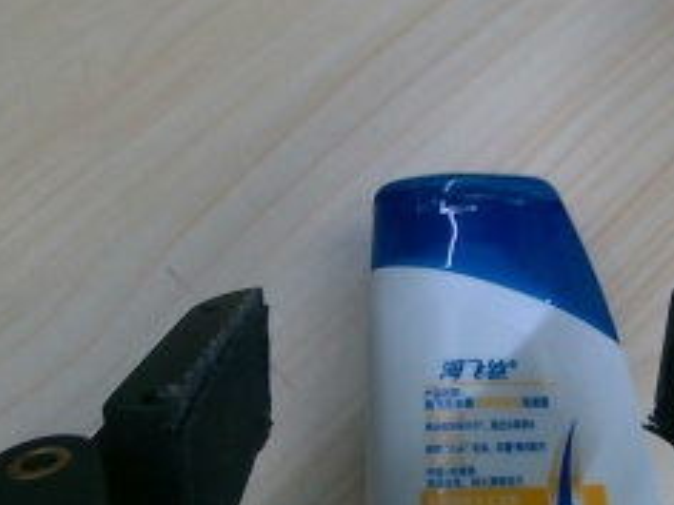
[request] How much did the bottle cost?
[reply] The photo doesn't show what the bottle cost.
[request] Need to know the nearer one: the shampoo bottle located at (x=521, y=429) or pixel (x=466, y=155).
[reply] The shampoo bottle located at (x=521, y=429).
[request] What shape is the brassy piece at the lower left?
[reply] A ring
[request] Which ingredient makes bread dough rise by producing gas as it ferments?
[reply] Yeast
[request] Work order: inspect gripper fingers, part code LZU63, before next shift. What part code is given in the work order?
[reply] The part code in the work order is LZU63.
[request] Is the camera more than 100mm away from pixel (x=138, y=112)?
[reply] Yes.
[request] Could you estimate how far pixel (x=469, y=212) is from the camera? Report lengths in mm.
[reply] Roughly 126mm.
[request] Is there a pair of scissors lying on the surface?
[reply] No, there isn't.
